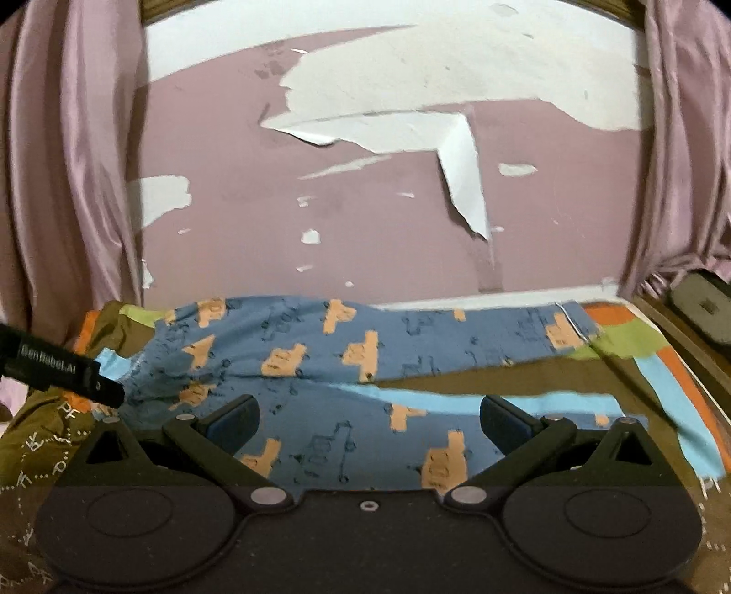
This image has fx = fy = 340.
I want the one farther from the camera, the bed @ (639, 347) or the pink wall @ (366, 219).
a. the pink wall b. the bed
a
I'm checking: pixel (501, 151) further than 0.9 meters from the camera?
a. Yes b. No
b
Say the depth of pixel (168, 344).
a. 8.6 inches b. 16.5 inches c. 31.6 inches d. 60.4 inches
b
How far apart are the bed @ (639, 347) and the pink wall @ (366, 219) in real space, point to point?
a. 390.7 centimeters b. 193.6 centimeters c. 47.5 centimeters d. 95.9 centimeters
c
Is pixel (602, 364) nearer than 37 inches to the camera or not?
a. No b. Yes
b
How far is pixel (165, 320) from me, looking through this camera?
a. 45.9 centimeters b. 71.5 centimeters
a
